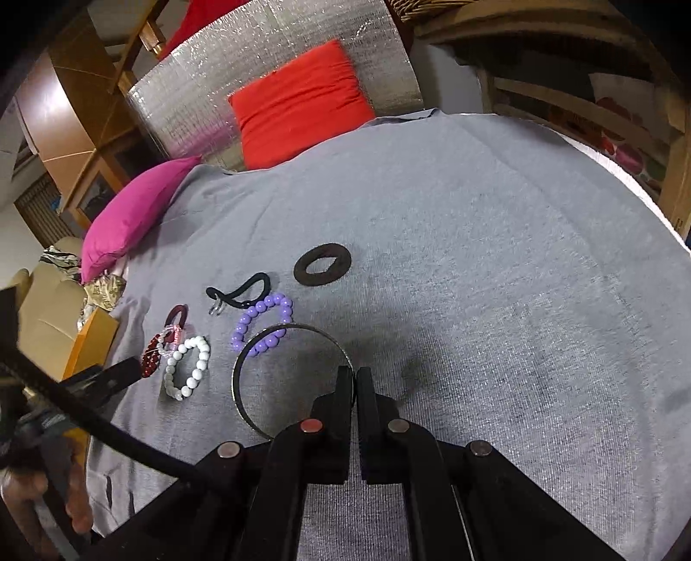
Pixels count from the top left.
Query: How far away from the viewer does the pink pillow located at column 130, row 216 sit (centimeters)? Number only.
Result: 42.3
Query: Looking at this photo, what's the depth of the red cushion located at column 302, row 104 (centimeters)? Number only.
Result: 58.7
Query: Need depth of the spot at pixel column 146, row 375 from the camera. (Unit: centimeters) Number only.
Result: 25.0
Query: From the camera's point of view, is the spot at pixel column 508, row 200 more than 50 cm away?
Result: No.
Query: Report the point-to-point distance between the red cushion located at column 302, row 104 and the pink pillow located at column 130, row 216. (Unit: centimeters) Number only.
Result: 54.0
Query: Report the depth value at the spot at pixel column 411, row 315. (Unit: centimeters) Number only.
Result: 16.8
